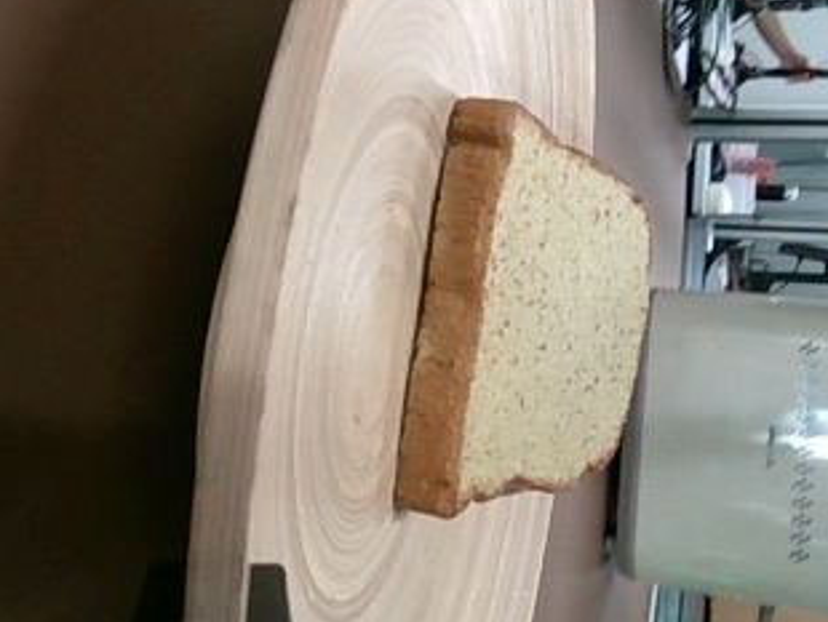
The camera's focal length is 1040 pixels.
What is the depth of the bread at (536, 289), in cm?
30.8
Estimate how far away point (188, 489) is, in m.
0.219
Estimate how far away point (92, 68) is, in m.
0.185
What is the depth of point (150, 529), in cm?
20.6
